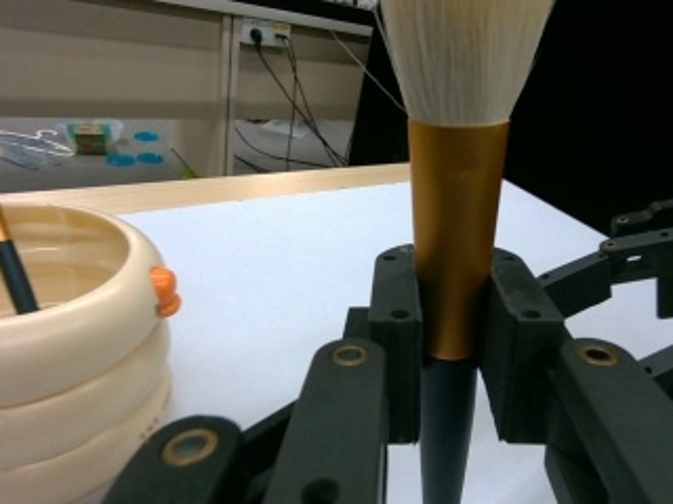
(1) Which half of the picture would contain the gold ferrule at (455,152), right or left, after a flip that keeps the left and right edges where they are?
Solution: Right.
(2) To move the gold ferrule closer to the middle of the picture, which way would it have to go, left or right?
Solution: Left.
